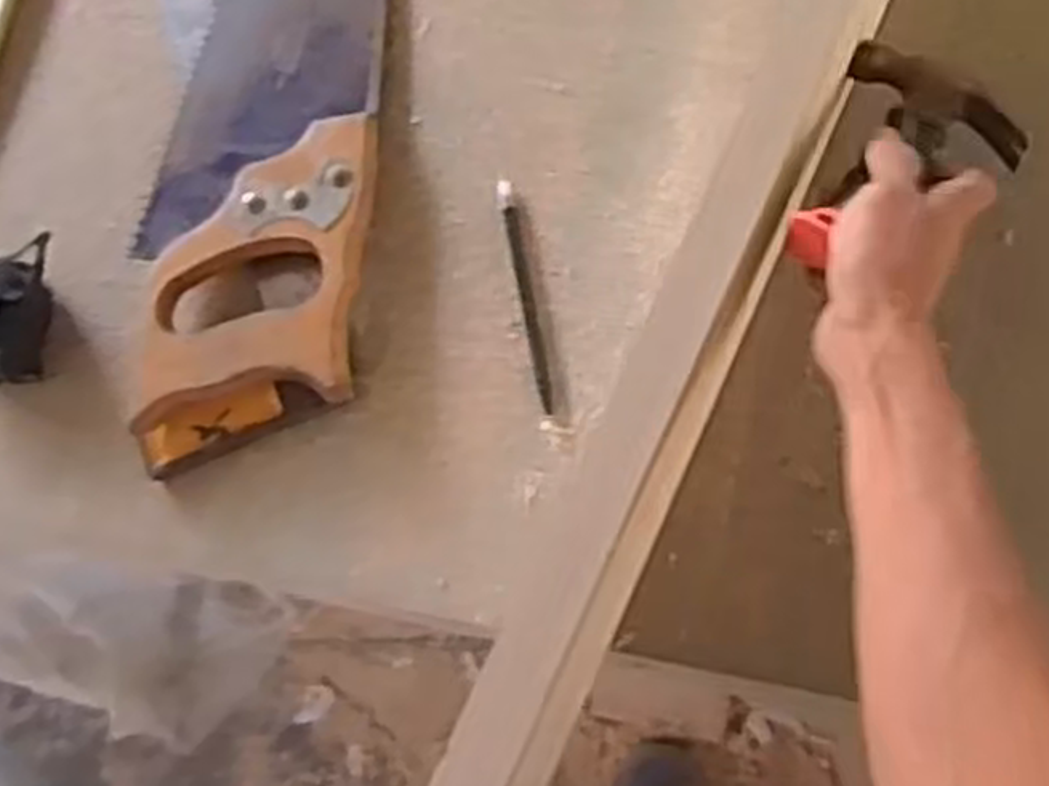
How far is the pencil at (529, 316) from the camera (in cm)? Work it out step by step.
Edge pixels: (507, 183), (554, 421)
Real size parallel to the image plane ≈ 13.8 cm
Size in pixels = √((554 - 507)² + (421 - 183)²) = 243 px
Focal length ≈ 1250 px
Distance from the camera = focal length · real size / size in pixels = 1250 · 13.8 / 243 = 71.0 cm
